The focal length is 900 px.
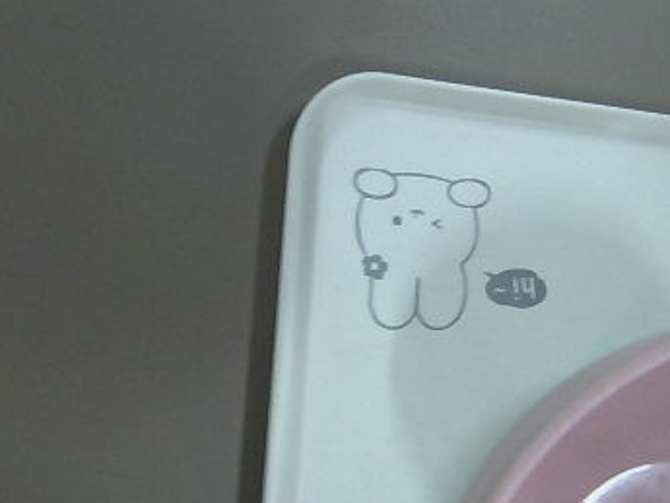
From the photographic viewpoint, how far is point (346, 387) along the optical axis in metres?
0.349

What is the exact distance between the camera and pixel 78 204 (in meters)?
0.325

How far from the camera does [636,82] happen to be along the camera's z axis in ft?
1.320

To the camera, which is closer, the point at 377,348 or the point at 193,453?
the point at 193,453

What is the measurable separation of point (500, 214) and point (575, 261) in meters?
0.041

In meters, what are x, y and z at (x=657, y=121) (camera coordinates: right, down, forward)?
(0.143, -0.058, 0.396)

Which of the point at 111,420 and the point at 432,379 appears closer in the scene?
the point at 111,420

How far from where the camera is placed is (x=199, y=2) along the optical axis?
0.344 meters

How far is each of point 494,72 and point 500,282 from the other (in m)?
0.089

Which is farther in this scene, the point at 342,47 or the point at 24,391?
the point at 342,47

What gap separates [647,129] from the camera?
0.398 m

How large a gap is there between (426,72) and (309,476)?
0.168 meters

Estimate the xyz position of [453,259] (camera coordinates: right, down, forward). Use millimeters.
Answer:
(48, 3, 367)

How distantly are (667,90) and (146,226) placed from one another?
242mm

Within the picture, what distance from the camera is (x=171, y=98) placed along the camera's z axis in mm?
338

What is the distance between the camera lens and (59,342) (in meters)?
0.320

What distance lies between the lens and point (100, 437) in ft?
1.057

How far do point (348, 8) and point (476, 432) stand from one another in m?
0.179

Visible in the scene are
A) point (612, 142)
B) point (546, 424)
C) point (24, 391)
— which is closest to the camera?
point (546, 424)

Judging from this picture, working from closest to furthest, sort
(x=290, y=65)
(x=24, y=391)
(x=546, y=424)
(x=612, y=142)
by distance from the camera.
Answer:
1. (x=546, y=424)
2. (x=24, y=391)
3. (x=290, y=65)
4. (x=612, y=142)

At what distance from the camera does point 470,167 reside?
1.222ft

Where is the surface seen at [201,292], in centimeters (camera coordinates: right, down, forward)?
(-4.9, 1.5, 33.6)
